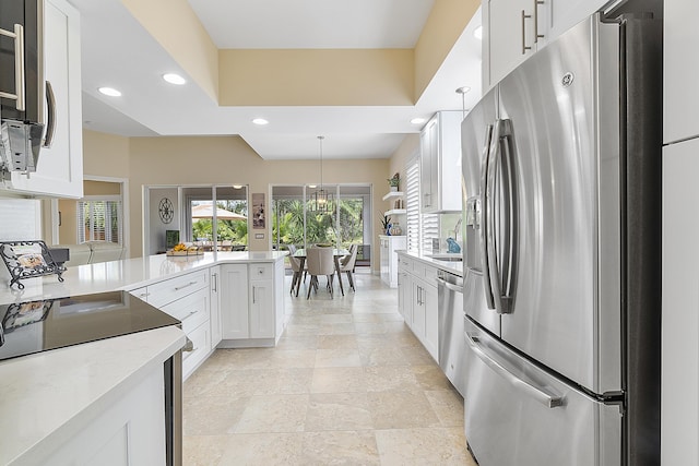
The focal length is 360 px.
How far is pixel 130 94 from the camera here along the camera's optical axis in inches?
125

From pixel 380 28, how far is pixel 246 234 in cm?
598

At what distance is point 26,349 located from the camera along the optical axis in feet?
2.60

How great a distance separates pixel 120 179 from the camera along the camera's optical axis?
7.62 metres

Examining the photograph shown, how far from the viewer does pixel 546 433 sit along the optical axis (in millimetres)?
1105

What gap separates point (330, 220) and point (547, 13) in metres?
7.26

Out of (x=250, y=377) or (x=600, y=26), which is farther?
(x=250, y=377)

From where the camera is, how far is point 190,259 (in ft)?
10.7

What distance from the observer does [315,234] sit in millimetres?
8469

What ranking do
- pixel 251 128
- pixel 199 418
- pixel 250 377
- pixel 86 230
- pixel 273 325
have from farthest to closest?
pixel 86 230 → pixel 251 128 → pixel 273 325 → pixel 250 377 → pixel 199 418

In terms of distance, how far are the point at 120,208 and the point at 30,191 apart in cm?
709

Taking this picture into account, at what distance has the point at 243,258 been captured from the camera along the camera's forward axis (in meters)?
3.46

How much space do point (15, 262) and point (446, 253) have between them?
331cm

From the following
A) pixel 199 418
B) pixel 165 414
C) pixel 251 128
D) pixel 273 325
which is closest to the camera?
pixel 165 414

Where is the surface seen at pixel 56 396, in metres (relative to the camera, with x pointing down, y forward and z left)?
(0.27, 0.58, 0.48)

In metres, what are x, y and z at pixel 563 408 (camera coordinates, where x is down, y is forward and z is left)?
(0.52, 1.04, -0.63)

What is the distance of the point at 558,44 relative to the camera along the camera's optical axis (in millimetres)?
1029

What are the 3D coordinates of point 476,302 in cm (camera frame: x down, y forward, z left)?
(32, 162, -58)

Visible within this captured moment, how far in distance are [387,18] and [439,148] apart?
1.35m

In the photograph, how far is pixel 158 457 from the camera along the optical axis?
826 mm

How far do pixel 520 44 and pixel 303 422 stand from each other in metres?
2.19

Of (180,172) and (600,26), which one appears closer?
(600,26)

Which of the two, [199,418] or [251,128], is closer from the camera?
[199,418]
